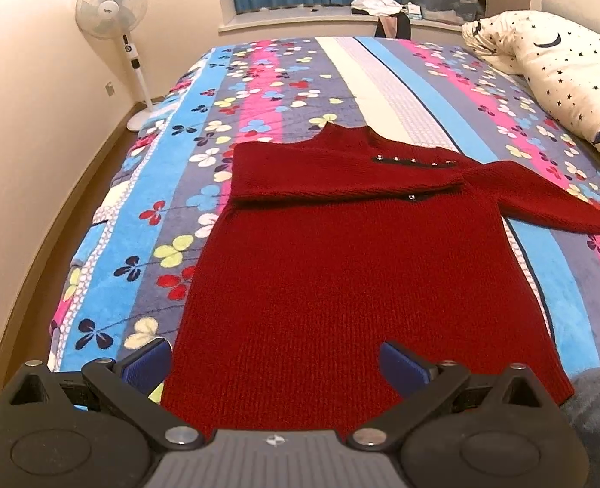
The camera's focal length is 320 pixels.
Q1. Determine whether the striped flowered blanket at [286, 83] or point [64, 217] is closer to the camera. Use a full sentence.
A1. Checking the striped flowered blanket at [286, 83] against point [64, 217], the one with less depth is the striped flowered blanket at [286, 83].

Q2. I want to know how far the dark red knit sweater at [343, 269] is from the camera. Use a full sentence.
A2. The picture puts the dark red knit sweater at [343, 269] at a depth of 0.426 m.

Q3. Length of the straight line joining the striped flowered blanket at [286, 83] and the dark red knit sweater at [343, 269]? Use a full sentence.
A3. Measured point to point, the striped flowered blanket at [286, 83] and the dark red knit sweater at [343, 269] are 0.748 m apart.

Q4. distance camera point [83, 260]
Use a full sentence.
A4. Point [83, 260] is at a depth of 0.472 m.

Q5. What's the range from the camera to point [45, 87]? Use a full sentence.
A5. The depth of point [45, 87] is 1.049 m.

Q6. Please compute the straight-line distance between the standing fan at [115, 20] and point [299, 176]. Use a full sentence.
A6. The straight-line distance between the standing fan at [115, 20] and point [299, 176] is 1.719 m.

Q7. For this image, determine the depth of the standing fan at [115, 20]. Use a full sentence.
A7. The distance from the camera to the standing fan at [115, 20] is 1.261 m.

